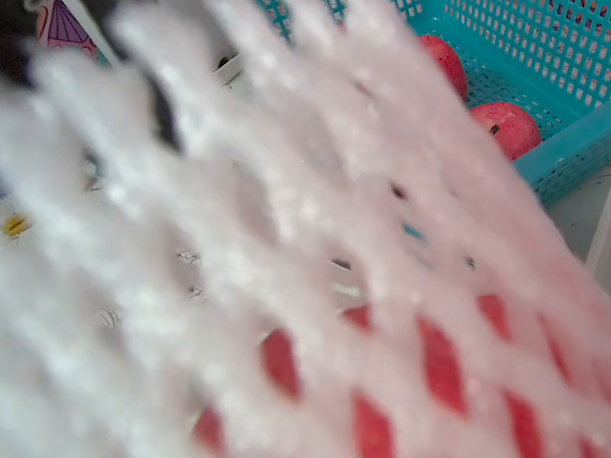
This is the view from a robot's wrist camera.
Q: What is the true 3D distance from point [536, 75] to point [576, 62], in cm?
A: Estimated: 4.8 centimeters.
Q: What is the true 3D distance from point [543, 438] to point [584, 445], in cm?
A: Estimated: 0.6 centimeters.
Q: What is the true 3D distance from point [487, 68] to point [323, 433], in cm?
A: Estimated: 46.2 centimeters.
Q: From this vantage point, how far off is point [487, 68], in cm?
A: 43.7 centimeters, roughly.
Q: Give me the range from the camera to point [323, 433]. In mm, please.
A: I'd estimate 46 millimeters.
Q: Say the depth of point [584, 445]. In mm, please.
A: Roughly 46 millimeters from the viewpoint.
